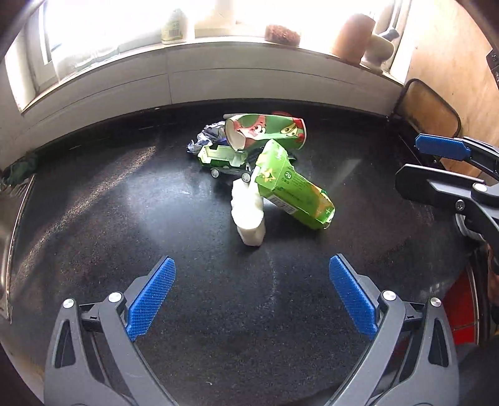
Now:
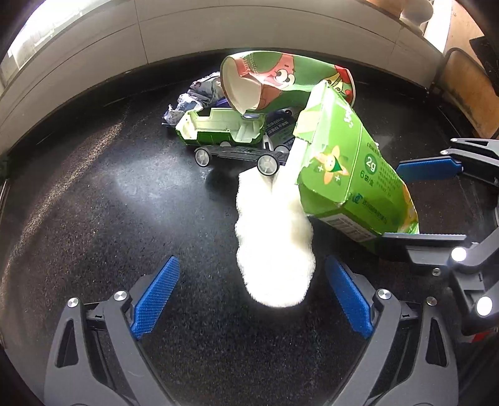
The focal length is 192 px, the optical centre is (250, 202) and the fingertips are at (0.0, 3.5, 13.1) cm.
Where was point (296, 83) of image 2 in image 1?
[266, 133]
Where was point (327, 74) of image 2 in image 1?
[286, 124]
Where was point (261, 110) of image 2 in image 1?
[245, 149]
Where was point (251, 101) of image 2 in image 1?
[240, 144]
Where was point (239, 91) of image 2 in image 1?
[234, 138]
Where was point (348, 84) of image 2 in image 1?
[301, 129]
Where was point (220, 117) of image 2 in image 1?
[223, 151]
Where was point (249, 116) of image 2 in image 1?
[239, 151]
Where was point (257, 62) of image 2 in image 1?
[244, 121]
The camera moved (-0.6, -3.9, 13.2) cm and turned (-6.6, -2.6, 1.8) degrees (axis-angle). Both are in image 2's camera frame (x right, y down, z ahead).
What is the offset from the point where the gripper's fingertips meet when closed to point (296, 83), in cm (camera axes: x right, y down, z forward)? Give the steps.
Same point in image 1: (266, 133)
Lens distortion: too large to triangulate
Estimated depth ≈ 13.9 cm
Right of the camera ≈ 3.9 cm
Down from the camera ≈ -10.2 cm
Offset = (right, down, depth) - fingertips = (3.9, -10.2, 13.9) - (0.0, 3.5, 13.1) = (3.9, -13.7, 0.8) cm
Is that point where the fingertips would close? no
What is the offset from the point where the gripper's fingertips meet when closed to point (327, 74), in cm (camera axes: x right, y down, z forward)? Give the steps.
Same point in image 1: (286, 124)
Lens distortion: too large to triangulate
Estimated depth ≈ 14.6 cm
Right of the camera ≈ 7.6 cm
Down from the camera ≈ -12.6 cm
Offset = (right, down, depth) - fingertips = (7.6, -12.6, 14.6) - (0.0, 3.5, 13.1) = (7.6, -16.1, 1.5) cm
Is that point where the fingertips would close? no
